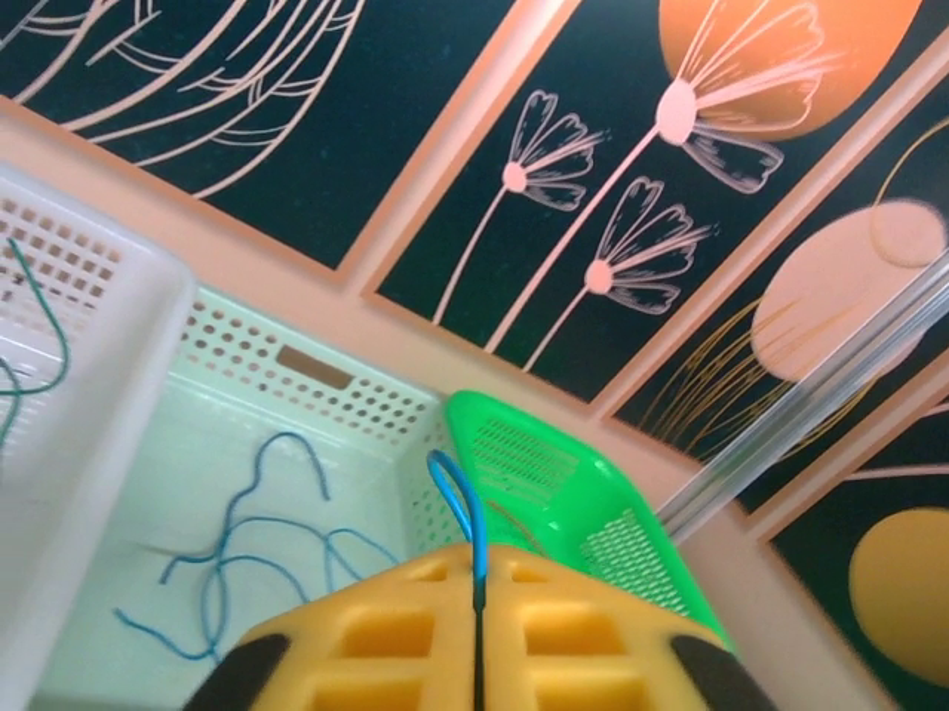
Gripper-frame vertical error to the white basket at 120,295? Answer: 2.5 inches down
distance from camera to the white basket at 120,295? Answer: 15.5 inches
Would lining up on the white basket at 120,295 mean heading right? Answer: No
